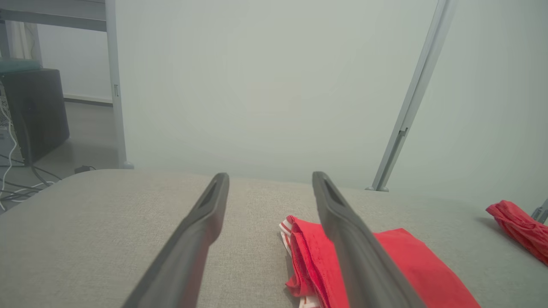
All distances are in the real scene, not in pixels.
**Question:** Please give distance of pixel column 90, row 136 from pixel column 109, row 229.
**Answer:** 196.1cm

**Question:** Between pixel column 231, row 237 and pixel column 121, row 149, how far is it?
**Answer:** 62.0cm

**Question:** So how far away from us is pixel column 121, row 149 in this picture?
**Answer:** 69.3cm

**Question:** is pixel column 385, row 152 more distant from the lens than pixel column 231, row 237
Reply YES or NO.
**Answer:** YES

